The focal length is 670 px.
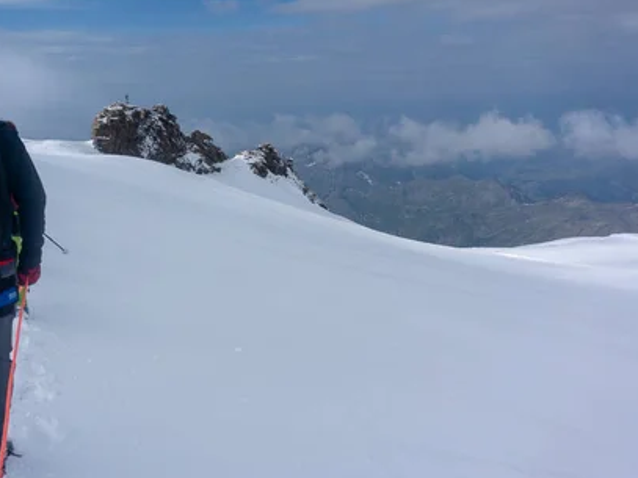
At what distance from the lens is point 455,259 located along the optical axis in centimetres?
1967

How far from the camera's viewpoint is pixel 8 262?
14.1 feet

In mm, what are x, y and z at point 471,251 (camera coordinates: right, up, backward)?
(5834, -485, -25951)

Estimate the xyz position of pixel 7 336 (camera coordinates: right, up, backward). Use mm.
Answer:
(-2116, -659, -4413)

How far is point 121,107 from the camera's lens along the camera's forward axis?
45210 millimetres

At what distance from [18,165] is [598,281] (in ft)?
61.4

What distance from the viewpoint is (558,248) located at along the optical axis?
143ft

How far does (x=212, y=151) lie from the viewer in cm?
5084

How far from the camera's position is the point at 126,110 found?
45254 mm

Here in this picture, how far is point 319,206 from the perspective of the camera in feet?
180

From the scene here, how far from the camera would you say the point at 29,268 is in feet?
14.4

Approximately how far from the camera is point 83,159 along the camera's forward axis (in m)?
25.9

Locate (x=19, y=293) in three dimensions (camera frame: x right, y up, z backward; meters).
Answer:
(-2.10, -0.38, -4.57)
